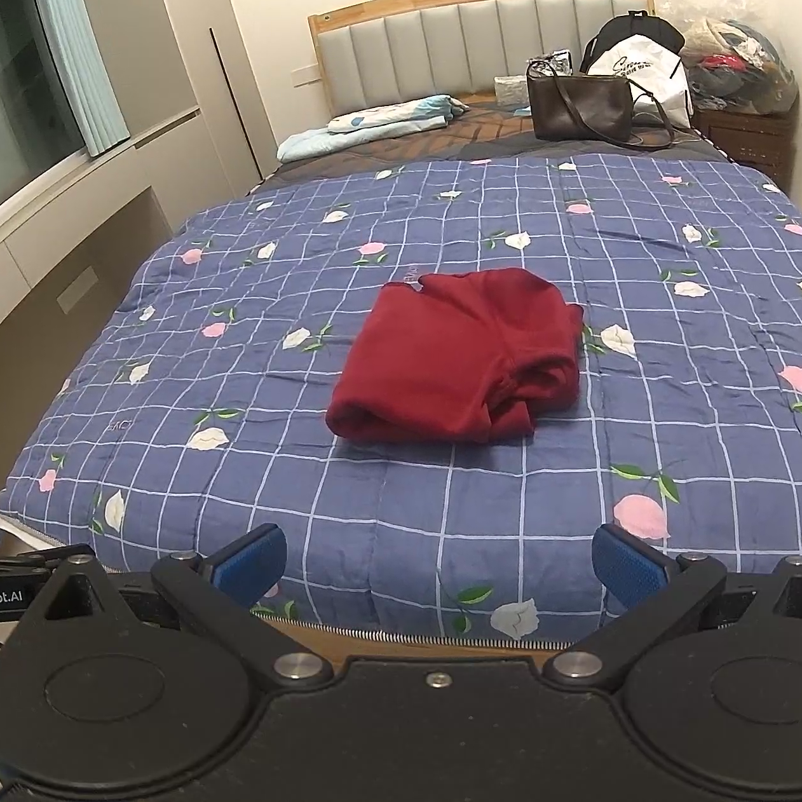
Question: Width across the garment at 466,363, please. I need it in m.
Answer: Around 0.253m across.

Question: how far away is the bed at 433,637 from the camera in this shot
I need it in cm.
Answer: It's roughly 41.3cm from the lens.

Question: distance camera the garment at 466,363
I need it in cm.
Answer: It's about 49.0cm away.

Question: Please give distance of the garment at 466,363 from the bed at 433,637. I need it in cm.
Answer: The distance is about 27.5cm.

